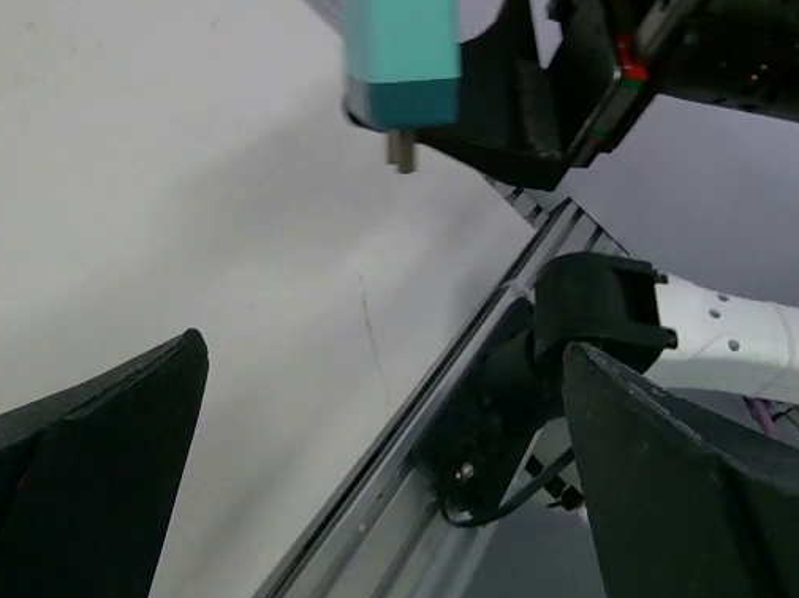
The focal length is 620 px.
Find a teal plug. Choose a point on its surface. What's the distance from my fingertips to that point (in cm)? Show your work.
Where the fingertips would meet: at (382, 353), depth ~ 14.9 cm
Teal plug: at (401, 7), depth ~ 16.2 cm
Forward = object depth - fingertip depth = 16.2 - 14.9 = 1.3 cm
Right of the fingertips ~ 0.4 cm
Down from the fingertips ~ -8.9 cm
Total distance = sqrt(forward**2 + right**2 + down**2) = sqrt(1.3**2 + 0.4**2 + (-8.9)**2) = 9.0 cm
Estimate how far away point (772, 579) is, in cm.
6.3
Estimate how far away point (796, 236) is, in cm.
58.6
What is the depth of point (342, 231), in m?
0.483
